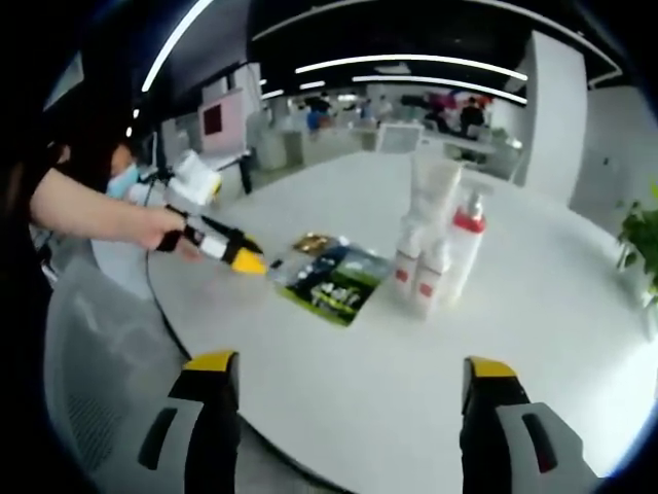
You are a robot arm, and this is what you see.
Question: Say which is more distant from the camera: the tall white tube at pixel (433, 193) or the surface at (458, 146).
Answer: The surface at (458, 146)

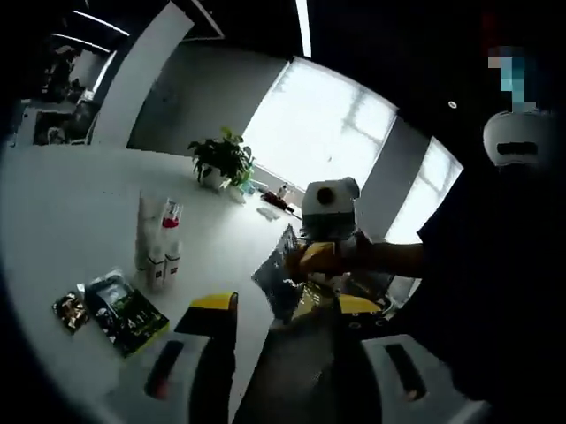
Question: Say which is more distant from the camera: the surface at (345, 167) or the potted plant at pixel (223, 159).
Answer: The surface at (345, 167)

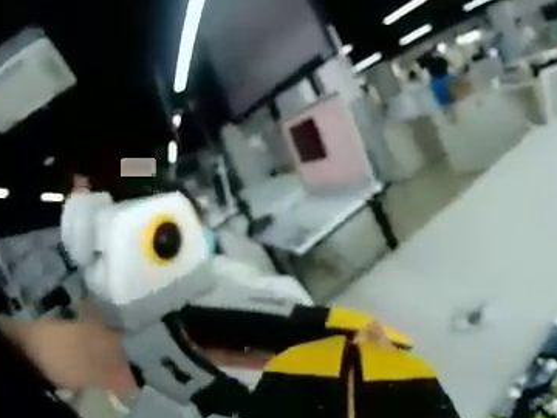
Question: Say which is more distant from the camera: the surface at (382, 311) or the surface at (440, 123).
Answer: The surface at (440, 123)

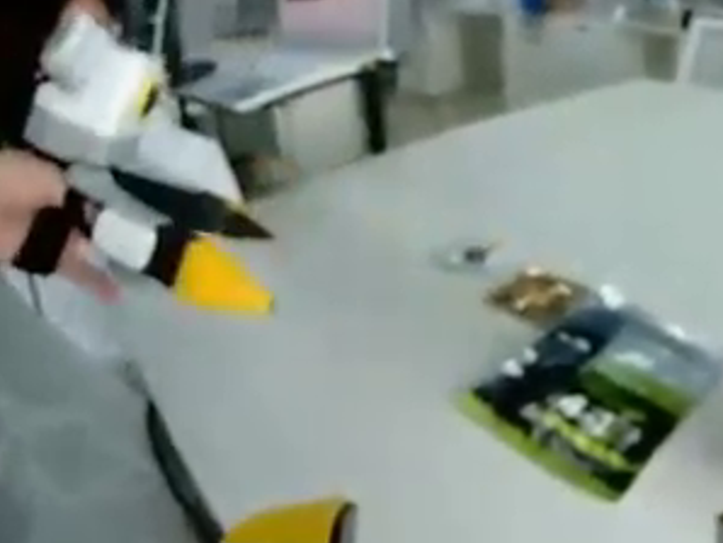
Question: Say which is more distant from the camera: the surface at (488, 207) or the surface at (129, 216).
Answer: The surface at (488, 207)

